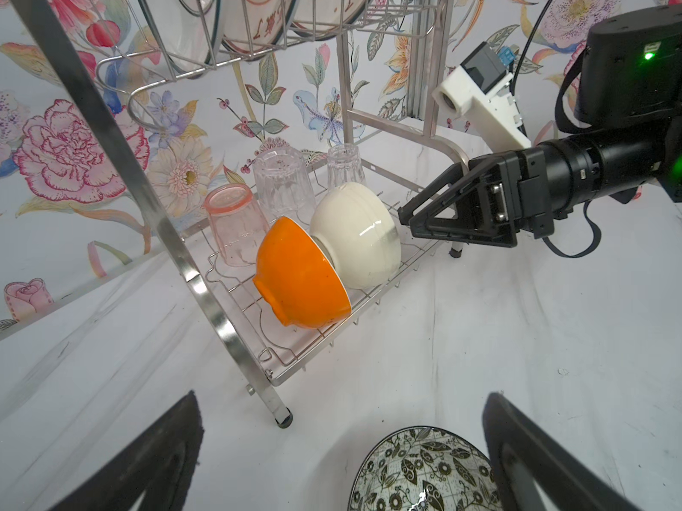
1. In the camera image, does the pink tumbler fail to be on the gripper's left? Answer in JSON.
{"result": "no"}
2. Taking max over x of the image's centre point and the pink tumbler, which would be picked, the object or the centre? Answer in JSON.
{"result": "the centre"}
